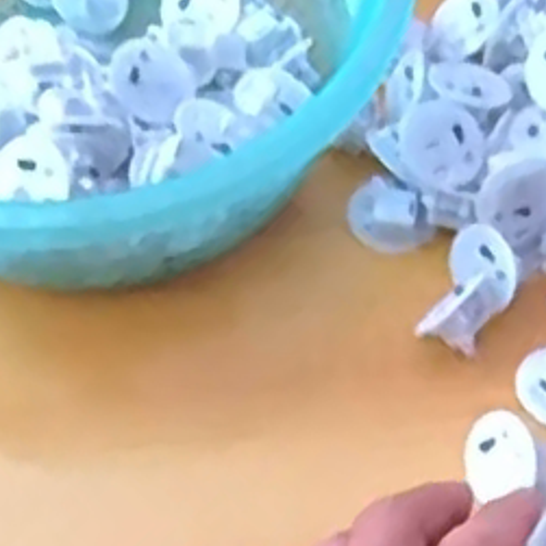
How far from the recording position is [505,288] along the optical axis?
17.77 inches

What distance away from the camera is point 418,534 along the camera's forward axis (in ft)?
1.19

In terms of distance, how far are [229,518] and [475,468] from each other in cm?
8.5

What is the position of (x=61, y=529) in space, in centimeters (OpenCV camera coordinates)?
(-7.1, 8.6, 42.2)

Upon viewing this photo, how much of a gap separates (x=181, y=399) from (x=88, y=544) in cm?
6.7

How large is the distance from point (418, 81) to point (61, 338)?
0.559 ft

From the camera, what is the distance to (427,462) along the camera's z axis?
43.9 centimetres

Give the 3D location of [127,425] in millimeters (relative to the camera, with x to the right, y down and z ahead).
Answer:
(-52, 55, 453)

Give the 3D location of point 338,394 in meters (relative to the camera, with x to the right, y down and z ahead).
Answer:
(0.024, 0.045, 0.459)

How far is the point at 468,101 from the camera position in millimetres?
480

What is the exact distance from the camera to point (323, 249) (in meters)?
0.49

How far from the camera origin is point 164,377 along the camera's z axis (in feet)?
1.53

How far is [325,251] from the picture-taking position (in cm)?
48.9

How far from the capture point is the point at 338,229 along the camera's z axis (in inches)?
19.39

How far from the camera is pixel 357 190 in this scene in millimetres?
493

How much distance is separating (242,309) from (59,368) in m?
0.07
